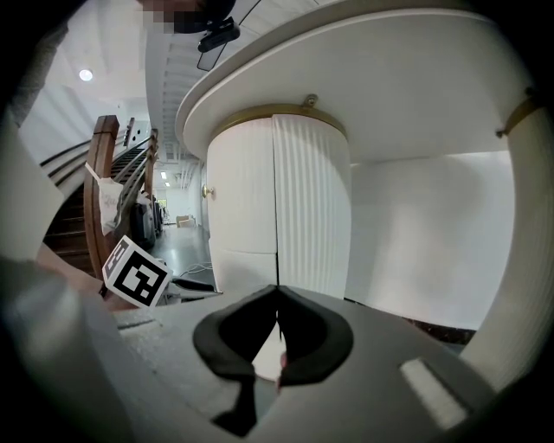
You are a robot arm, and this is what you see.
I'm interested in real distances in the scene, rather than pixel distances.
The spot at pixel (243, 113) lies at a distance from the spot at pixel (312, 193) of about 0.187 meters.
Comparing the spot at pixel (199, 165) with the spot at pixel (312, 193), the nearer to the camera is the spot at pixel (312, 193).
The spot at pixel (244, 163) lies at roughly 0.201 meters from the camera.
In camera coordinates, the spot at pixel (222, 272) has a depth of 0.258 meters.
The 3D distance between the spot at pixel (176, 146) and the spot at pixel (273, 224) comes to 4.514 meters.
